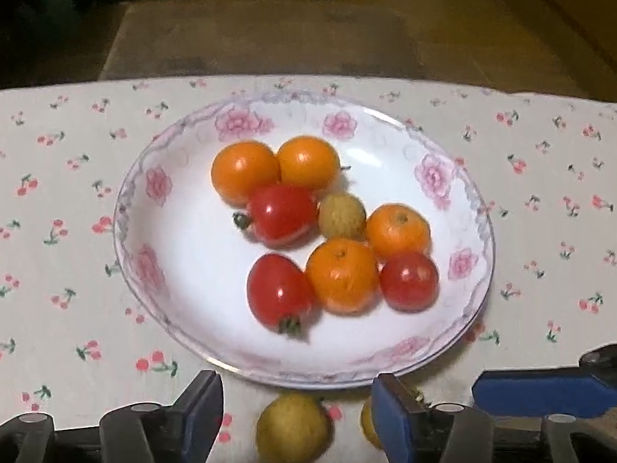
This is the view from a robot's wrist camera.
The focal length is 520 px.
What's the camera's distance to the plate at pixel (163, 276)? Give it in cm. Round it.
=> The depth is 23 centimeters.
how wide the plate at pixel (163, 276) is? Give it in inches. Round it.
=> 7 inches, roughly.
